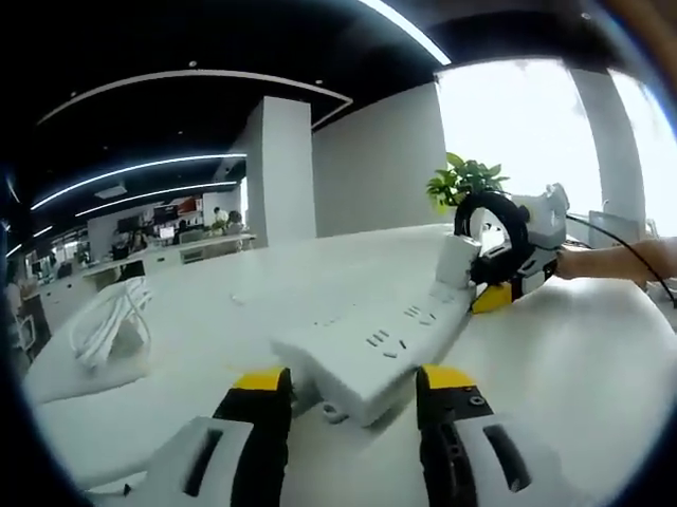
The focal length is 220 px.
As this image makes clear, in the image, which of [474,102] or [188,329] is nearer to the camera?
[188,329]

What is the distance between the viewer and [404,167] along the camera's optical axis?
2.426m

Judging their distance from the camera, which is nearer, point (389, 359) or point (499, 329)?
point (389, 359)

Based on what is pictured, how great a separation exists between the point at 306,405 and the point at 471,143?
2544 millimetres

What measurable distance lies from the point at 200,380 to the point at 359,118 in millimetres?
3416

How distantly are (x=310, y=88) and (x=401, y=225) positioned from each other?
2.144 meters

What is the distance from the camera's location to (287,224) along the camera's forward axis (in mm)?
2618

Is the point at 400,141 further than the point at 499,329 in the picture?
Yes

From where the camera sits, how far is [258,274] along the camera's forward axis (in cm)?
44.5

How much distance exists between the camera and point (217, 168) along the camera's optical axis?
4.209m

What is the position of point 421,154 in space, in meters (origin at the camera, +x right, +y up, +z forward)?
(0.829, 1.278, 2.239)

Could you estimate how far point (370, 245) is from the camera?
2.307 feet

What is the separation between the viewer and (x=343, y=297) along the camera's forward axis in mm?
286

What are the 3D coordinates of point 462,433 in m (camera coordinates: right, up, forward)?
(0.035, -0.052, 0.048)

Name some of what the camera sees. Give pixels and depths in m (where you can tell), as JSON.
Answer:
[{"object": "white tabletop", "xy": [571, 370]}, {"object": "white charger", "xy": [457, 262], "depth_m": 0.208}, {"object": "green plant", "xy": [465, 182], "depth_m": 0.768}, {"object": "white power strip", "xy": [379, 350], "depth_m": 0.124}]

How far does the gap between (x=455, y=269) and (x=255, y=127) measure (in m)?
3.081

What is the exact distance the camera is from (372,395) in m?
0.095

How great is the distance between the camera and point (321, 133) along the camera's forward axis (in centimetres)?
330.5
